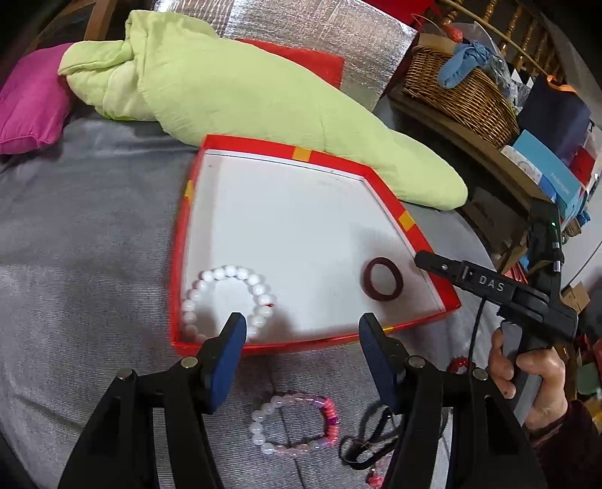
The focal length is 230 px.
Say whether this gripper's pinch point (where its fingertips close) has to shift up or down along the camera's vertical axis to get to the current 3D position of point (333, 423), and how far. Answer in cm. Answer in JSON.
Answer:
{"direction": "down", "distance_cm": 7.3}

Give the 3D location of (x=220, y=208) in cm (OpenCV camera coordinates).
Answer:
(-7.9, -5.0, 21.5)

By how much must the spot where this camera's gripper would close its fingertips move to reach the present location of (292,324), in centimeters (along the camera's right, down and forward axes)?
(-0.6, 1.3, 3.4)

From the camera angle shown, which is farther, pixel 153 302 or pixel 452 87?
pixel 452 87

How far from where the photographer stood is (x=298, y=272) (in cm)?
19.5

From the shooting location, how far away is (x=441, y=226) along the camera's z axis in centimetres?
42.8

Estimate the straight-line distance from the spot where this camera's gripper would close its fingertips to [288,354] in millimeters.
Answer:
39

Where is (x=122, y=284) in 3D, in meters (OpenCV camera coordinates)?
(-0.132, 0.019, 0.134)

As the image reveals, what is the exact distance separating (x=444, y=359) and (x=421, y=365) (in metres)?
0.167

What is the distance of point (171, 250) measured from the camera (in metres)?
0.171

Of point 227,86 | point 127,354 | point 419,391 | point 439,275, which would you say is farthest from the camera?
point 227,86

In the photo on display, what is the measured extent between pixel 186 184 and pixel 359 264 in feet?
0.690

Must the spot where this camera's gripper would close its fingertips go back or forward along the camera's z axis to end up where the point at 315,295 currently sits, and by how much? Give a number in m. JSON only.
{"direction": "forward", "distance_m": 0.056}

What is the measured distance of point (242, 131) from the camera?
0.267 m

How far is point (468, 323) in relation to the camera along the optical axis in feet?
0.800

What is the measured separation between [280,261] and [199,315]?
0.268 feet

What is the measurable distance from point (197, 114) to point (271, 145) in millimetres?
112

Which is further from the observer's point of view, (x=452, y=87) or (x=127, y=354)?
(x=452, y=87)

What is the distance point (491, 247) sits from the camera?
0.637 metres

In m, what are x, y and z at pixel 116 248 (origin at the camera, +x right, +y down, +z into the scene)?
(-0.154, -0.008, 0.148)

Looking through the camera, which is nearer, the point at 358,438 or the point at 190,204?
the point at 358,438

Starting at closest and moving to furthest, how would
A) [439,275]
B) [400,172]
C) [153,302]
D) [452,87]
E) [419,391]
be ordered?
[419,391] → [153,302] → [439,275] → [400,172] → [452,87]

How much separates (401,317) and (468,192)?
90.1 centimetres

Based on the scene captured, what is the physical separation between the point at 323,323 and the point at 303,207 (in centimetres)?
13.9

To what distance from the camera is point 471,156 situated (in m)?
0.516

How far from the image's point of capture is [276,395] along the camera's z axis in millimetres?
129

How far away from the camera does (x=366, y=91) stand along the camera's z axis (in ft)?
2.428
